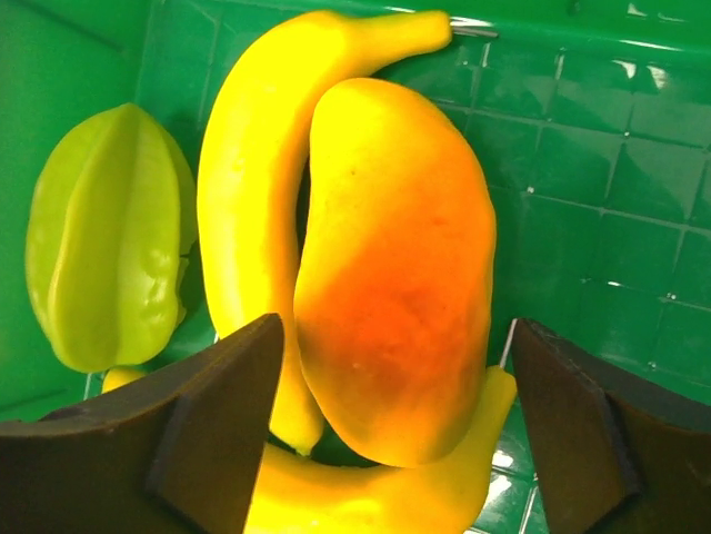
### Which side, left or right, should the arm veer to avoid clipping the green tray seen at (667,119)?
left

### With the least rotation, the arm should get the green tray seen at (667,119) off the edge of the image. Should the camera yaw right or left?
left

